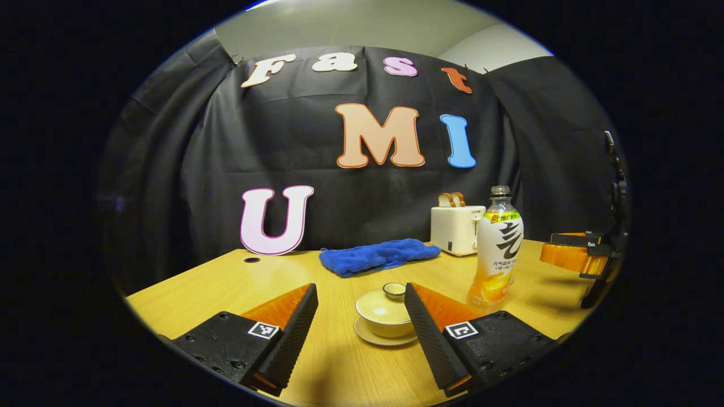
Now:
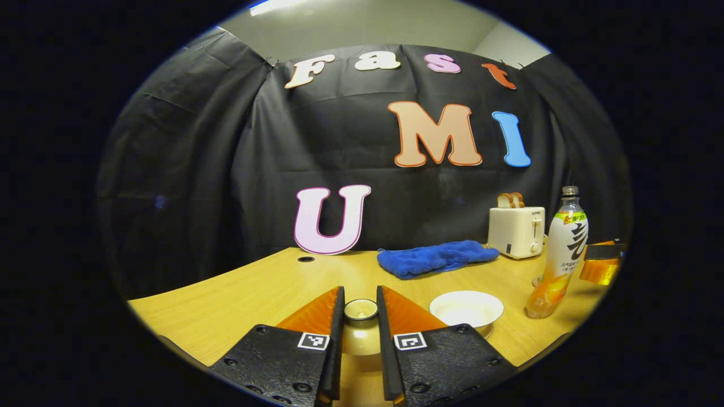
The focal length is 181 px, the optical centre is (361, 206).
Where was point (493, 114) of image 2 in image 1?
[441, 117]
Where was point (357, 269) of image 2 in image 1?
[301, 269]
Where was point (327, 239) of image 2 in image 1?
[272, 240]
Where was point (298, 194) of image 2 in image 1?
[244, 195]
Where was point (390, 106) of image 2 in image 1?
[337, 108]
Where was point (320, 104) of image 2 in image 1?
[271, 105]
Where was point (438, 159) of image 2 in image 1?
[380, 160]
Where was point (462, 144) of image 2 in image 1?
[406, 146]
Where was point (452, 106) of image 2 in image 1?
[400, 109]
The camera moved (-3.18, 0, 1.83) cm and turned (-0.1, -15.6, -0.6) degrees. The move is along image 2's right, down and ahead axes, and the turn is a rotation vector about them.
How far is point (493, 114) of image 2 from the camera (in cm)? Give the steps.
Same point in image 1: (441, 117)
Lens distortion: too large to triangulate
Depth by eye ≈ 55.6 cm
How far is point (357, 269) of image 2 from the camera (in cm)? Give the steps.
Same point in image 1: (301, 269)
Lens distortion: too large to triangulate
Depth by eye ≈ 45.0 cm
